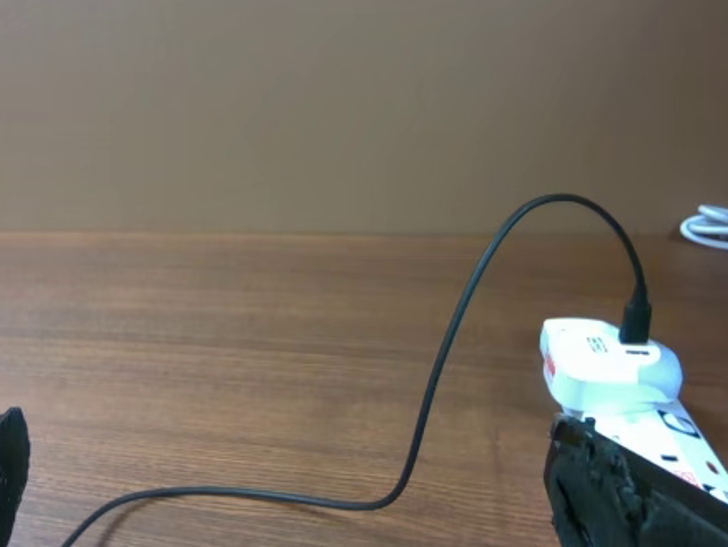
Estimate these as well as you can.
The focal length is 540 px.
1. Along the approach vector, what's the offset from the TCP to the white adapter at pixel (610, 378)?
17.4 cm.
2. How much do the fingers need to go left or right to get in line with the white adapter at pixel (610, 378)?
Roughly 18.1 cm right.
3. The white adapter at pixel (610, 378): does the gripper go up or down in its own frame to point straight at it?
The gripper should go down.
